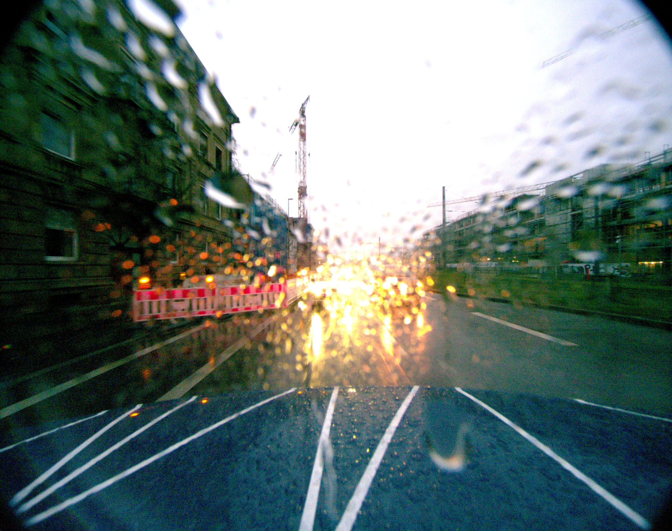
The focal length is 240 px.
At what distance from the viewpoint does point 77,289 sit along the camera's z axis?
839cm

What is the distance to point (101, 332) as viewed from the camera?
621 centimetres

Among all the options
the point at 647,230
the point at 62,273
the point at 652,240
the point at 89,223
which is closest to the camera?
the point at 62,273

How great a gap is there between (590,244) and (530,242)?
1204 cm

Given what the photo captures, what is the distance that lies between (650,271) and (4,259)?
241 feet

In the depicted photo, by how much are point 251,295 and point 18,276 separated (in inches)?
257

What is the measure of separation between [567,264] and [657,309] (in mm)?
48496

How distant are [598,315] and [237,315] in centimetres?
1100

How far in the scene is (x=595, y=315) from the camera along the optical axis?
6966mm

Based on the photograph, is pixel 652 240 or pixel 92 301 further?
pixel 652 240

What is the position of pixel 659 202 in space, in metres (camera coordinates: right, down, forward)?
(52.19, -10.71, 38.25)

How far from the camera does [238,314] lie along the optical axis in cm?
779

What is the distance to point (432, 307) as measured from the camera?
9.17m

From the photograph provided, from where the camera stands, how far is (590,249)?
4362 centimetres

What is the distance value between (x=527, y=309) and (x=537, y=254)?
196ft

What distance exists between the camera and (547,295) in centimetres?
1309

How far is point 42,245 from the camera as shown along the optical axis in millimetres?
7508

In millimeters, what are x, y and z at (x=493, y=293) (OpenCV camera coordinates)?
(8216, 1360, 12426)

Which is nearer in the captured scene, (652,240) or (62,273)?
(62,273)

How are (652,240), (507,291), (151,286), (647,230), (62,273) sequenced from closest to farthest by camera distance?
(62,273) < (151,286) < (507,291) < (652,240) < (647,230)

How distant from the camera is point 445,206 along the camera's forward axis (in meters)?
24.0

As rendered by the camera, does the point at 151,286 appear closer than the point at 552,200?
Yes

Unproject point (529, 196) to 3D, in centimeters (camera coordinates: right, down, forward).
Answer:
(4830, -1812, 5947)
